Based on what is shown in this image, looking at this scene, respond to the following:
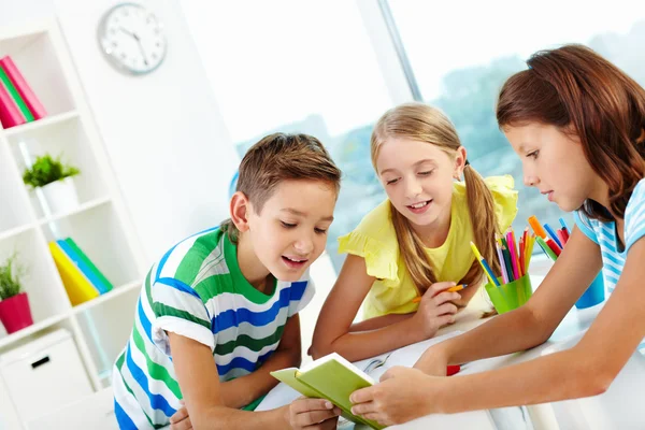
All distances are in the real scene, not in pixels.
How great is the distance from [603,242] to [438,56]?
1999 millimetres

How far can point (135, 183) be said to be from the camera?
308 cm

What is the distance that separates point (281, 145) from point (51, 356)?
1.75 metres

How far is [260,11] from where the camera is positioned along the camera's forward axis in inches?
135

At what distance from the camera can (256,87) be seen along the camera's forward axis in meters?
3.52

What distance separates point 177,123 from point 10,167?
79cm

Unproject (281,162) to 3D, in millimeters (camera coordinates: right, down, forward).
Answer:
(-73, -92, 1271)

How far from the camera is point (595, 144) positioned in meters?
0.99

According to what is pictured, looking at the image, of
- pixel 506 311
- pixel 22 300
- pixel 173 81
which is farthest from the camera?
pixel 173 81

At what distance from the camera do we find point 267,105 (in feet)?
11.6

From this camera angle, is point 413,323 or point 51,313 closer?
point 413,323

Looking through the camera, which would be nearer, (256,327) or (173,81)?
(256,327)

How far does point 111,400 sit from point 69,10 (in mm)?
1613

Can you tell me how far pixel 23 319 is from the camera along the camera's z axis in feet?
8.79

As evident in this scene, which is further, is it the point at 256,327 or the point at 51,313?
the point at 51,313

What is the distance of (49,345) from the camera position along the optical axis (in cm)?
264

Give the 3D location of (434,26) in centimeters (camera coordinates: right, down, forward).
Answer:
(46, -77, 294)

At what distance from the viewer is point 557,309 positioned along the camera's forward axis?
1146mm

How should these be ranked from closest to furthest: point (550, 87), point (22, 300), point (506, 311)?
point (550, 87) < point (506, 311) < point (22, 300)

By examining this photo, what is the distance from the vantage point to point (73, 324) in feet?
8.89

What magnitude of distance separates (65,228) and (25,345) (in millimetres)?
562

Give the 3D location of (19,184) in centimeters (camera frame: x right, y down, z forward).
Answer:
(-114, -12, 269)

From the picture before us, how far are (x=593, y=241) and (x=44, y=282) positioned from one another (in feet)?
7.34
